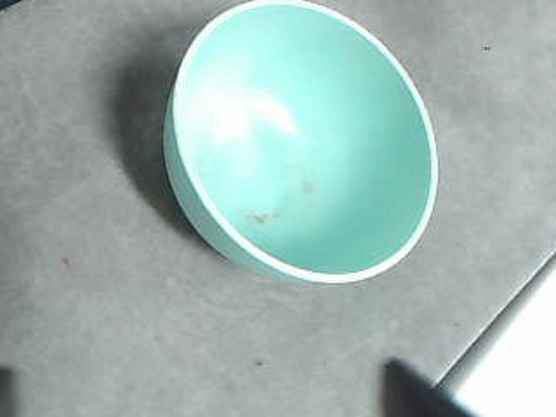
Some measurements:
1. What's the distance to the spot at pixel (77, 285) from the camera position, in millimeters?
About 308 mm.
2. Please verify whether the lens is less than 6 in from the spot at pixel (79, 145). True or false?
False.
